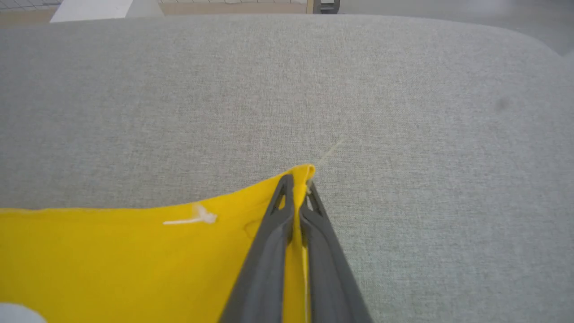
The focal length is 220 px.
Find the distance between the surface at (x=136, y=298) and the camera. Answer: It's 0.124 m away.
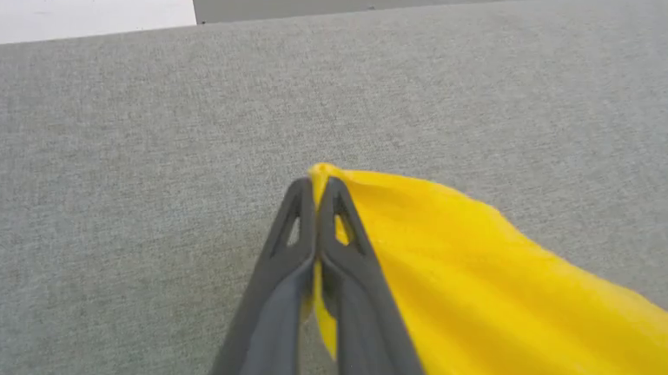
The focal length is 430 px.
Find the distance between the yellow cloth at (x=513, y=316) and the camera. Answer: It's 0.173 m away.
